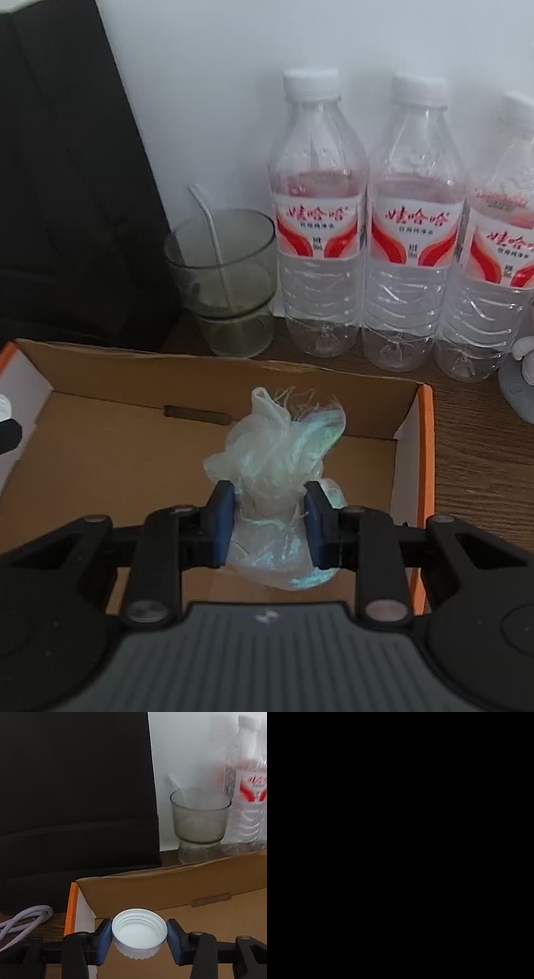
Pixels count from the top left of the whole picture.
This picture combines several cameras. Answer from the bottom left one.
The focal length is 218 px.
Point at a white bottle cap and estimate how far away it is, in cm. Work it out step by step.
Pixel: (139, 932)
Endpoints: (112, 933), (167, 933)
Size in the image = 167 - 112 = 55 px
Physical size ≈ 3.3 cm
Depth = focal length * physical size / size in the image = 218 * 3.3 / 55 = 13.1 cm
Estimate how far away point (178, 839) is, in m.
0.304
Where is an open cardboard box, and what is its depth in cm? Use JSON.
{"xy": [170, 891], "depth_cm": 25.7}
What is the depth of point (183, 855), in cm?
31.6
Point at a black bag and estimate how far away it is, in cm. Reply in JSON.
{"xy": [39, 792], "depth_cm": 18.7}
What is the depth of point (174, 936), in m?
0.118
